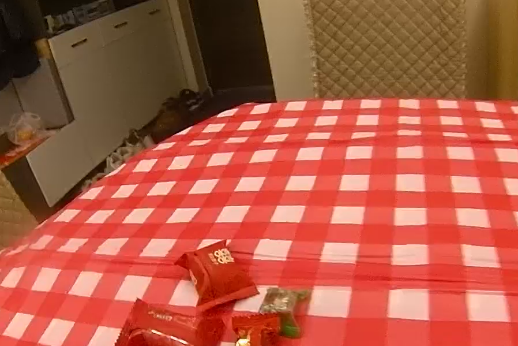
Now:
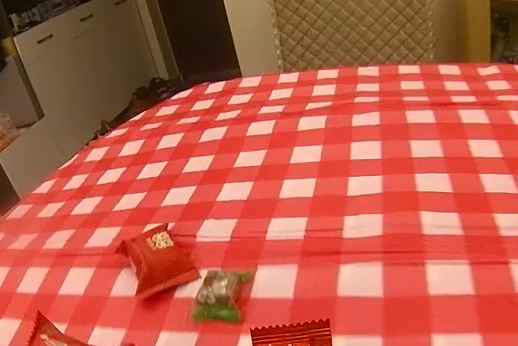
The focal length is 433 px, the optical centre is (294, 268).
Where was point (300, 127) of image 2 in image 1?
[347, 155]
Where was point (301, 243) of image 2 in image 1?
[353, 267]
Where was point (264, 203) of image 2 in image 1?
[316, 227]
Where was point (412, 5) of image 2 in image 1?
[447, 36]
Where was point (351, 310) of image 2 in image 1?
[400, 331]
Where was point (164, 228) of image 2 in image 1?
[223, 244]
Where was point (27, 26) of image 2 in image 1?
[63, 29]
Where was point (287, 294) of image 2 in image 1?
[342, 314]
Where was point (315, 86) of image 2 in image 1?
[359, 116]
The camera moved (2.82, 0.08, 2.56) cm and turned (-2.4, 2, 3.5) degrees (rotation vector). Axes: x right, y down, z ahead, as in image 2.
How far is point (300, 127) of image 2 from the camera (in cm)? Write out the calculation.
Same point in image 1: (347, 155)
Lens distortion: too large to triangulate
Depth by eye ≈ 42.7 cm
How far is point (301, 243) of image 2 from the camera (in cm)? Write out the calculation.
Same point in image 1: (353, 267)
Lens distortion: small
Without the rotation = (353, 267) rotated by (2.4, -2, -3.5) degrees = (337, 246)
Shift in x = 337 - 301 = 36 px
Pixels from centre = 337 - 294 = 43 px
Depth = (focal length × move right - pixels from centre × move ahead) / shift = (433 × 2.82 - 43 × 2.56) / 36 = (1221.06 - 110.08) / 36 = 1110.98 / 36 = 30.9 cm
